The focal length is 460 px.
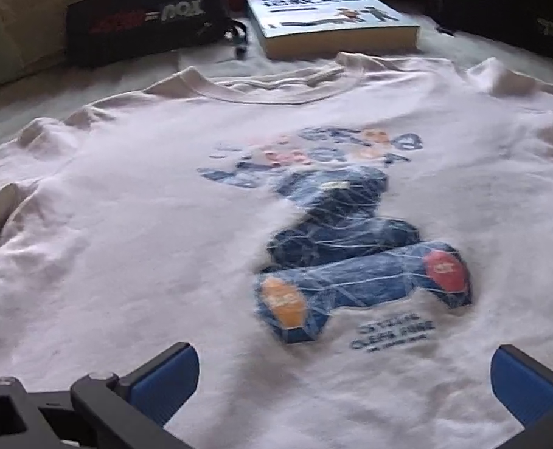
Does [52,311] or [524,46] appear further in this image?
[524,46]

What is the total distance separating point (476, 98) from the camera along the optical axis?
1.189 feet

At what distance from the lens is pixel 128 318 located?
7.66 inches

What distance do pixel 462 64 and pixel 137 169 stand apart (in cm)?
37.0

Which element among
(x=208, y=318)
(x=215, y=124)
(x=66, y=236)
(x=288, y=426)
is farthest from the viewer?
(x=215, y=124)

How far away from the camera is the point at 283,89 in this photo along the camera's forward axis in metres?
0.399

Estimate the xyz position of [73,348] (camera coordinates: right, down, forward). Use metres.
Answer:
(-0.091, 0.053, 0.182)

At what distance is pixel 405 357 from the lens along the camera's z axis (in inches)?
6.83

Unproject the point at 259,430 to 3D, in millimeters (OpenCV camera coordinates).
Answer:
(-8, 73, 150)

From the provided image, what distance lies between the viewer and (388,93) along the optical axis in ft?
1.234

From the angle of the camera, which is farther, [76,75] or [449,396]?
[76,75]

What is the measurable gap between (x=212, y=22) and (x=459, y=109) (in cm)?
33.6

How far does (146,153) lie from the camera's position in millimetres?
309

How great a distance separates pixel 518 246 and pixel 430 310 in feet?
0.244

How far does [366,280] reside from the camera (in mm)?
206

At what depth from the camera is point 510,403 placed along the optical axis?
111 millimetres

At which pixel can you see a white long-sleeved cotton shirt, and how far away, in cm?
(326,197), 25.1 cm

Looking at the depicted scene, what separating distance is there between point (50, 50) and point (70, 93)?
4.97 inches
